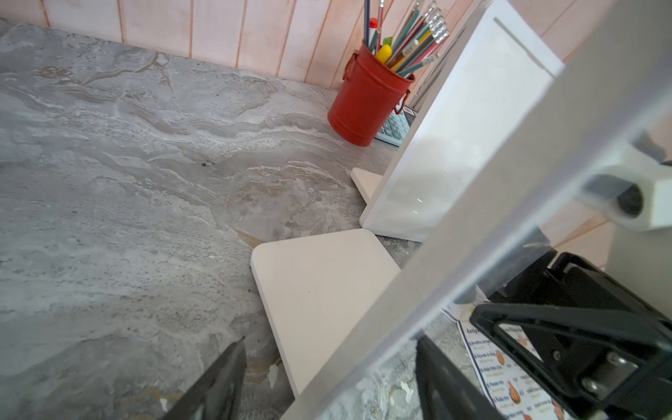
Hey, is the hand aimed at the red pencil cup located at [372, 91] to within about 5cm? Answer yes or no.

no

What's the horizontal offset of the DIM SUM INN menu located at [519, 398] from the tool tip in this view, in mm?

201 to the right

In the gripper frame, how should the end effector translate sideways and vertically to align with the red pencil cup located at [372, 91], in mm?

61 to the right / 84 up

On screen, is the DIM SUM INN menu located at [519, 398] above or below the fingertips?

below

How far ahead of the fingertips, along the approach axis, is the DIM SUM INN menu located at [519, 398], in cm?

7.7

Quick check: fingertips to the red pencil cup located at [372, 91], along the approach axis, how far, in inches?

12.3

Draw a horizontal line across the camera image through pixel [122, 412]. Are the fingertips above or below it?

above

